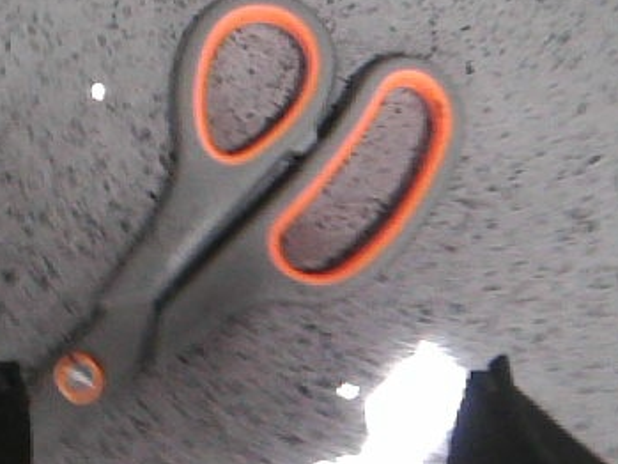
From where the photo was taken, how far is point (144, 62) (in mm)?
230

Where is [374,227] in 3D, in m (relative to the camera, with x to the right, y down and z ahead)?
(0.018, -0.001, 0.236)

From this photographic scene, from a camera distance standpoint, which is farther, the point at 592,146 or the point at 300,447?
the point at 592,146

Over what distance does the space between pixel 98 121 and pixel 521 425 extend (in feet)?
0.517

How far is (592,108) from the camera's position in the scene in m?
0.249

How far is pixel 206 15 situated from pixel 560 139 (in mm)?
103

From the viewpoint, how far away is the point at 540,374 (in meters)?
0.239

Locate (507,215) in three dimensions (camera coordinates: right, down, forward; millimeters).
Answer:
(54, -5, 242)

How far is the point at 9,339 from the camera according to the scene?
21.9 centimetres

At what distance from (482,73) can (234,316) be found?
0.315 feet

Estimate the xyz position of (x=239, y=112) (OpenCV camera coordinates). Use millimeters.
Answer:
(-19, -32, 234)

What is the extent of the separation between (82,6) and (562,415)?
16.7 cm

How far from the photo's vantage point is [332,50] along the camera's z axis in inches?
9.01

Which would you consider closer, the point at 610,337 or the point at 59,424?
the point at 59,424

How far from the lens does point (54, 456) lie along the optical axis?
0.714 feet

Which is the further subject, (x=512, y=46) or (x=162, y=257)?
(x=512, y=46)

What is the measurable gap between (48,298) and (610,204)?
0.502 feet

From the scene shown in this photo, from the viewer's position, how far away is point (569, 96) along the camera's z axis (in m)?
0.248

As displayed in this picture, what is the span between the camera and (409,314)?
0.235 m

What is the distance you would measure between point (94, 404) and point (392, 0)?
0.135 meters

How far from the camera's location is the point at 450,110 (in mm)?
232
